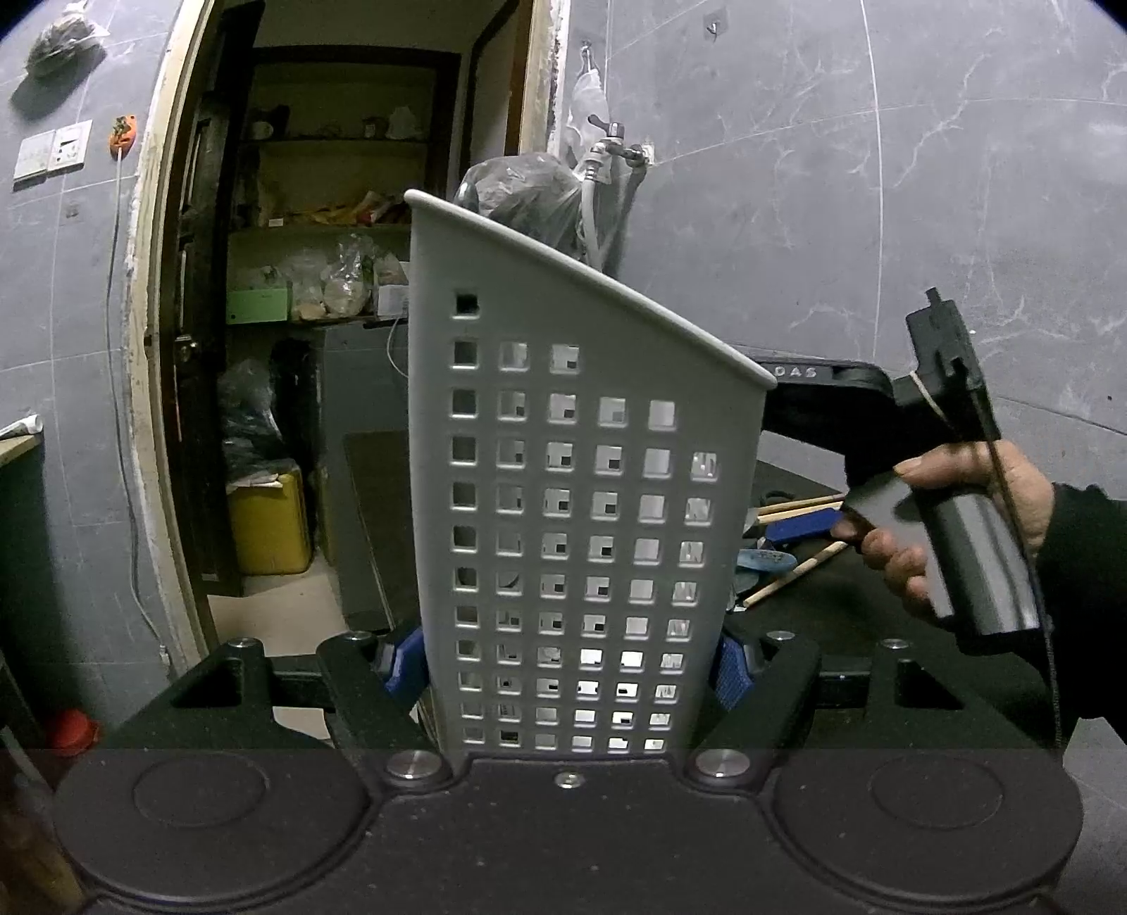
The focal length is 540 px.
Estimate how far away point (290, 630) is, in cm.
136.0
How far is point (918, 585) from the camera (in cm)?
21.4
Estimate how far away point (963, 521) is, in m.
0.204
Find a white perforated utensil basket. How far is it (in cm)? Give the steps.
Location: (584, 433)
Edges: (410, 474), (752, 471)
Size in the image = sqrt((752 - 410)^2 + (474 - 471)^2) = 342 px
Real size: about 6.7 cm
Depth = focal length * real size / size in the image = 540 * 6.7 / 342 = 10.6 cm
